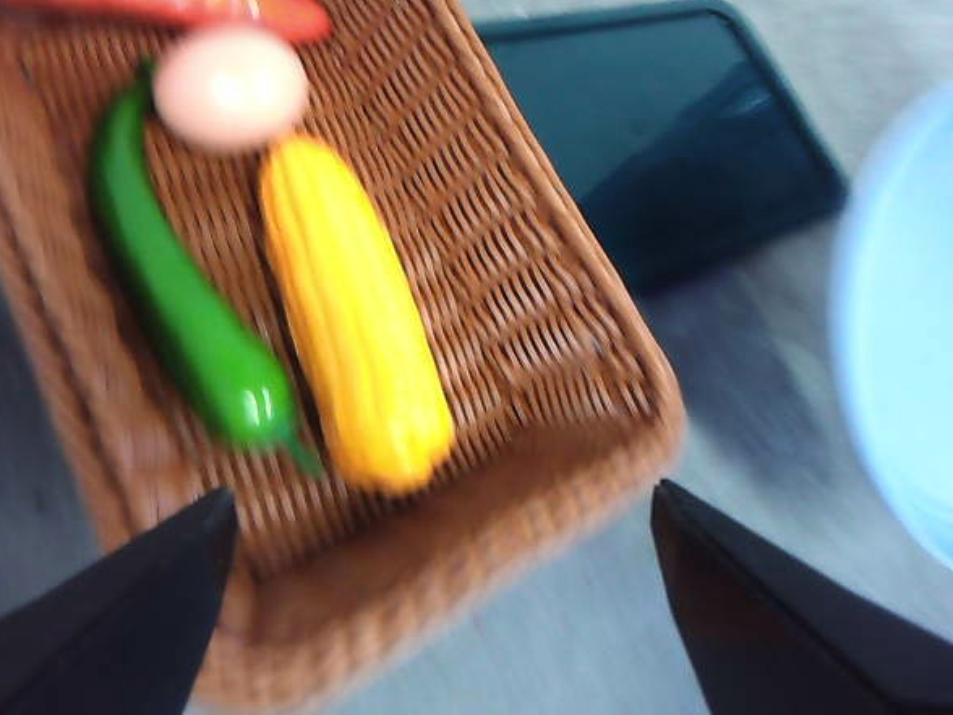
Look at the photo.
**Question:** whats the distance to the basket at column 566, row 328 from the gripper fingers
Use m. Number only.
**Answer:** 0.177

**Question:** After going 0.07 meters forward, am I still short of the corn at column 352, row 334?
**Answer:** Yes

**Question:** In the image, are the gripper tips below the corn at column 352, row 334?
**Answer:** Yes

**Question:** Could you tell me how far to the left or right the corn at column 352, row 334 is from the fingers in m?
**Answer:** 0.032 left

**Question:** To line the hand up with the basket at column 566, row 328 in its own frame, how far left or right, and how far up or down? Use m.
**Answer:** 0.046 right, 0.031 down

